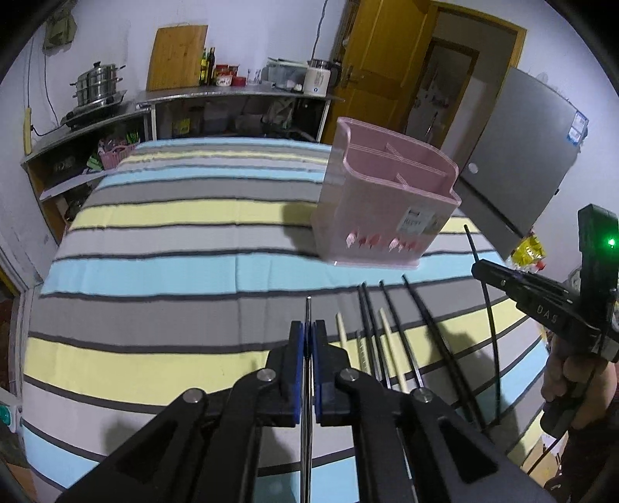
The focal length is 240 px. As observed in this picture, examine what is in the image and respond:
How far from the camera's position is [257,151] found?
44.2cm

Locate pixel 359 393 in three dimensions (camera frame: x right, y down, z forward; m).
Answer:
(0.018, 0.042, 0.069)

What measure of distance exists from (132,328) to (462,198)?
139.5 cm

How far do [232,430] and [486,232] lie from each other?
135.2cm

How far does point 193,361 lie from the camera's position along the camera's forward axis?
164mm

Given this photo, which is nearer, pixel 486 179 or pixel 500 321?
pixel 500 321

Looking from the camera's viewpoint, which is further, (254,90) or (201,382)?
(254,90)

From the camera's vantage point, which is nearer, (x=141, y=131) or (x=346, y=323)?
(x=346, y=323)

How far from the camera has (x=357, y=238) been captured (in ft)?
0.819

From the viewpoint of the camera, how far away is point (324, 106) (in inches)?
48.42

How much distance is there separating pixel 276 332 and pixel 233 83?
1505mm

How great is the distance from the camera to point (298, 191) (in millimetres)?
350

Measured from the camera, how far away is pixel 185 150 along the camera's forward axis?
0.402 metres

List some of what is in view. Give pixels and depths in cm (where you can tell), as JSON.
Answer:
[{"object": "loose chopsticks", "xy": [392, 341], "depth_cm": 21.4}, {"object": "striped cloth", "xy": [154, 271], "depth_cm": 20.6}, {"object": "thin metal chopstick", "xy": [308, 309]}, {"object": "pink basket", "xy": [387, 201], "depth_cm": 21.3}]

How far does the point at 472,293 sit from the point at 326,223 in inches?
9.49

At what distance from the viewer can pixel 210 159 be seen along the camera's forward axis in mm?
377

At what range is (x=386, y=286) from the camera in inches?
10.32

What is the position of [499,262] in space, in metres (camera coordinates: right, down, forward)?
(0.379, -0.008, 0.354)
